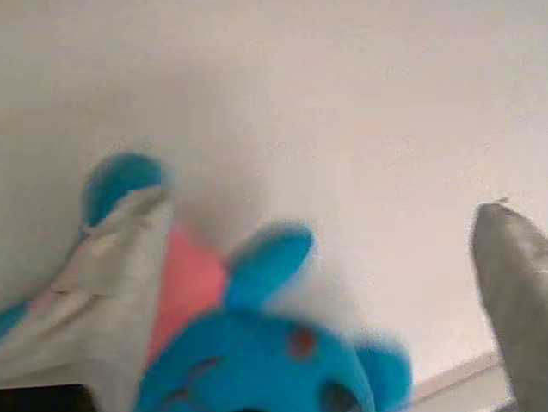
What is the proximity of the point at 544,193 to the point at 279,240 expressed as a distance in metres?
0.209

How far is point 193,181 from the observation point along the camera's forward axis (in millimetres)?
343

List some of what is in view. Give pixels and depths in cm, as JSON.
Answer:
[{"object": "bottom shelf", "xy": [409, 88], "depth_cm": 40.1}]

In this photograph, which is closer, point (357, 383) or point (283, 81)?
point (357, 383)

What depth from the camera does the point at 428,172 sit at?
37.9 cm

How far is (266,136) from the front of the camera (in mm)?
365

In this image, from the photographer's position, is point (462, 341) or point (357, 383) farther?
point (462, 341)

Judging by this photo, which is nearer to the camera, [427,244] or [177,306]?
[177,306]

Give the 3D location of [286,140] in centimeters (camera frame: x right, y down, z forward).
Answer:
(0.8, -4.2, 36.6)

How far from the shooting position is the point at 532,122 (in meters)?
0.412

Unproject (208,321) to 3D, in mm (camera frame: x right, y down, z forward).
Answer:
(-28, 50, 238)

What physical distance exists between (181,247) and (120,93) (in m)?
0.144

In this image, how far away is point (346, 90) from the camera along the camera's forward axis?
1.281 ft

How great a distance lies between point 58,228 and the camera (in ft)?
1.033

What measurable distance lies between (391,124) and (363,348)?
0.567 ft

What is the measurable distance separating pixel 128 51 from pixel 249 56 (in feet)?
0.264

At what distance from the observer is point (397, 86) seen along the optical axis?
400 mm

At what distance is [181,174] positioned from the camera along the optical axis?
0.344m
